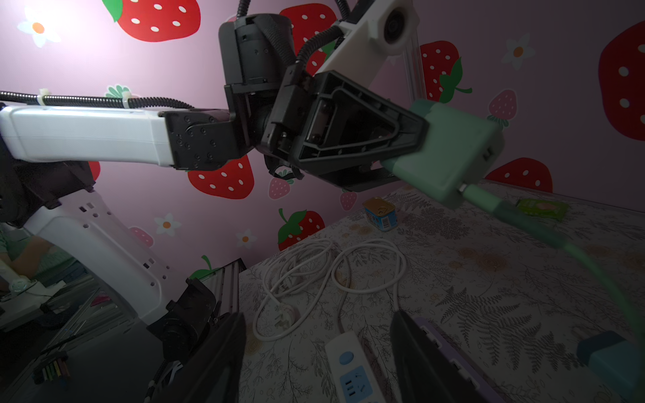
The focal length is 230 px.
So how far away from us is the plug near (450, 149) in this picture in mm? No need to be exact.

~107 millimeters.

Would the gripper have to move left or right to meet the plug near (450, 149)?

Right.

